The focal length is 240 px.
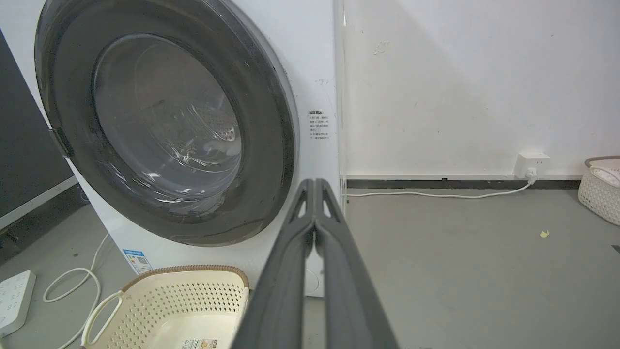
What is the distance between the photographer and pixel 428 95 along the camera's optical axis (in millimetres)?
821

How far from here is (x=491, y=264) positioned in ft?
2.136

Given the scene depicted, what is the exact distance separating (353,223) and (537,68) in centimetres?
79.5

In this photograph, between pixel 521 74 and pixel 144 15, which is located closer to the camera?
pixel 144 15

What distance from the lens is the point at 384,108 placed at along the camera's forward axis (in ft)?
2.844

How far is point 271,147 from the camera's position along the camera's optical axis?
0.351 meters

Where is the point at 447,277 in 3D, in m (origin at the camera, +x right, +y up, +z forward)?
(0.386, -0.289, 0.635)

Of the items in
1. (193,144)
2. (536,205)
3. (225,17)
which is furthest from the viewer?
(536,205)

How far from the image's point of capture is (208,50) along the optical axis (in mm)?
316

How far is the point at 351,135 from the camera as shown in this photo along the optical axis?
93.0 cm

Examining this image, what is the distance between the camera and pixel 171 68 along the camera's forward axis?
0.400 meters

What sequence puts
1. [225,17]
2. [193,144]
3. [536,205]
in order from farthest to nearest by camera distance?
1. [536,205]
2. [193,144]
3. [225,17]

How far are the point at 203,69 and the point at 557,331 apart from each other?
90.0 centimetres

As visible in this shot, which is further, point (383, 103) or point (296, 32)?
point (383, 103)

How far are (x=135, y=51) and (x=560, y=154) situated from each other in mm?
1329

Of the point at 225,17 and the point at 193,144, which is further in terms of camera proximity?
the point at 193,144

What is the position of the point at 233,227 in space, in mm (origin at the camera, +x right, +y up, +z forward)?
(-139, -104, 446)

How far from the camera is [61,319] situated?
2.030ft

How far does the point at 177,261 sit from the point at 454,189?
1.020m

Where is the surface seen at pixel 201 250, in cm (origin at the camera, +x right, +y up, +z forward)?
(-25.8, -19.3, 57.9)

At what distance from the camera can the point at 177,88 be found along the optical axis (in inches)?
16.59

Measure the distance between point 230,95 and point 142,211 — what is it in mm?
339

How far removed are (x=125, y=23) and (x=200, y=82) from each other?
12.4 centimetres
